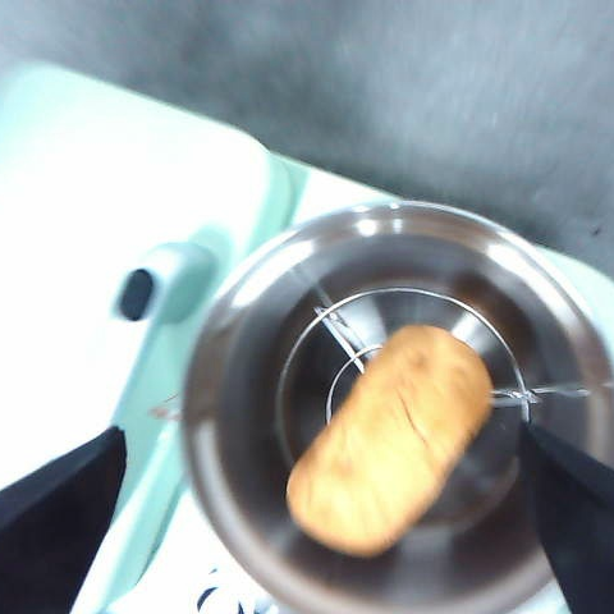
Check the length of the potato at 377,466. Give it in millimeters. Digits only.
88
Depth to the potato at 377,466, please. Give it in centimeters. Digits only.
19.7
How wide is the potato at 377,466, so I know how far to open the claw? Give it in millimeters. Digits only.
43
